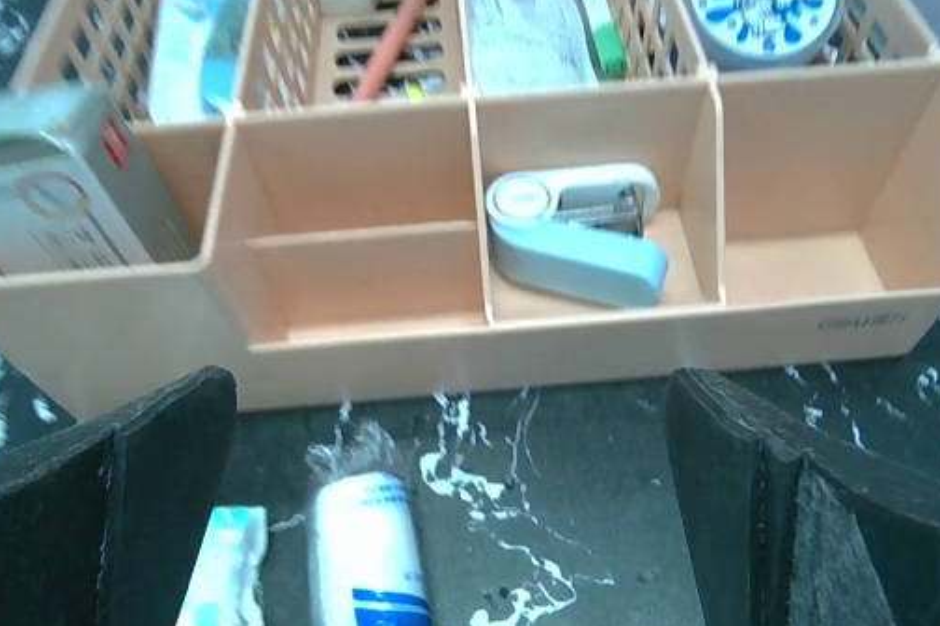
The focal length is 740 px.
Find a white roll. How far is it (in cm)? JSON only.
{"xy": [372, 621], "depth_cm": 20.4}
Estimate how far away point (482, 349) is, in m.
0.254
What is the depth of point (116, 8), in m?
0.333
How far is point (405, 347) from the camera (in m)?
0.251
